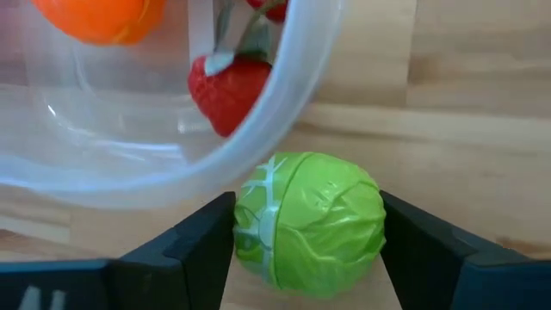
(1) Reading the picture like a line of English text, which of the green cabbage-like ball or the tupperware would you reach first?
Solution: the tupperware
(2) Splitting the image down the middle, would the left piece hold more or less of the tupperware than the right piece?
Solution: more
(3) If a horizontal line swept down the image from its top edge, which would it touch first, the tupperware or the green cabbage-like ball?
Solution: the tupperware
(4) If y increases upward from the bottom of the image, is the y of the green cabbage-like ball minus the y of the strawberry @ <226, 91> positive or negative?
Solution: negative
(5) If the camera were focused on the tupperware, would switching to the green cabbage-like ball mean focusing nearer?
Solution: yes
(6) If a portrait-mode effect kept the foreground crisp and blurred the background, which of the tupperware or the green cabbage-like ball would end up sharper?
Solution: the green cabbage-like ball
